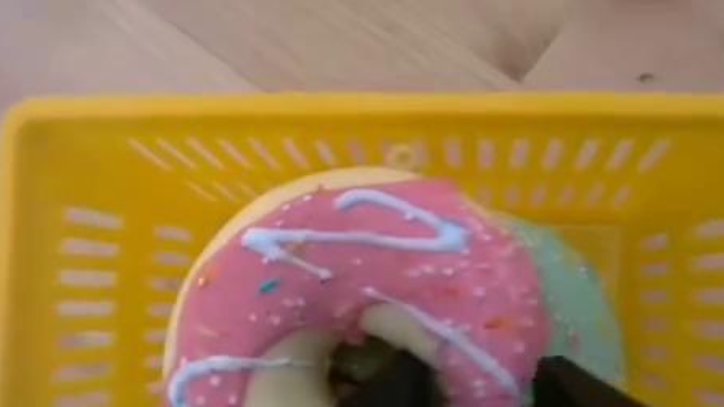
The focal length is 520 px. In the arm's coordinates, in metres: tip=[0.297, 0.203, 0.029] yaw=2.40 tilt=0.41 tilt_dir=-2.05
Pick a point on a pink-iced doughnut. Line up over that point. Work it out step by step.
Pink-iced doughnut: at (386, 317)
Spot straight below the gripper: (483, 370)
Error right in the picture ≈ -0.016 m
Error up in the picture ≈ 0.012 m
Picture right, in the arm's axes = (cos(yaw), sin(yaw)) = (cos(2.40), sin(2.40)) = (-0.737, 0.675)
Picture up, in the arm's axes = (-sin(yaw), cos(yaw)) = (-0.675, -0.737)
Move = error right × picture right + error up × picture up = -0.016 × (-0.737, 0.675) + 0.012 × (-0.675, -0.737) = (0.004, -0.020) m
Goal = tip + move = (0.297, 0.203) + (0.004, -0.020) = (0.301, 0.183) m
Distance to move = √(0.004² + (-0.020)²) = 0.02040 m
Already lined up (within 0.02 m)? 0.02040 ≥ 0.02, so no
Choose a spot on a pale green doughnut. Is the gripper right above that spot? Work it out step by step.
Pale green doughnut: at (588, 343)
Spot straight below the gripper: (483, 370)
Error right in the picture ≈ 0.024 m
Error up in the picture ≈ 0.005 m
Picture right, in the arm's axes = (cos(yaw), sin(yaw)) = (cos(2.40), sin(2.40)) = (-0.737, 0.675)
Picture up, in the arm's axes = (-sin(yaw), cos(yaw)) = (-0.675, -0.737)
Move = error right × picture right + error up × picture up = 0.024 × (-0.737, 0.675) + 0.005 × (-0.675, -0.737) = (-0.021, 0.013) m
Goal = tip + move = (0.297, 0.203) + (-0.021, 0.013) = (0.276, 0.216) m
Distance to move = √((-0.021)² + 0.013²) = 0.025 m
Lined up (within 0.02 m)? 0.025 ≥ 0.02, so no
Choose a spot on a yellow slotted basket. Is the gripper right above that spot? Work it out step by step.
Yellow slotted basket: at (81, 285)
Spot straight below the gripper: (483, 370)
Error right in the picture ≈ -0.091 m
Error up in the picture ≈ 0.018 m
Picture right, in the arm's axes = (cos(yaw), sin(yaw)) = (cos(2.40), sin(2.40)) = (-0.737, 0.675)
Picture up, in the arm's axes = (-sin(yaw), cos(yaw)) = (-0.675, -0.737)
Move = error right × picture right + error up × picture up = -0.091 × (-0.737, 0.675) + 0.018 × (-0.675, -0.737) = (0.055, -0.075) m
Goal = tip + move = (0.297, 0.203) + (0.055, -0.075) = (0.352, 0.128) m
Distance to move = √(0.055² + (-0.075)²) = 0.093 m
Lined up (within 0.02 m)? 0.093 ≥ 0.02, so no
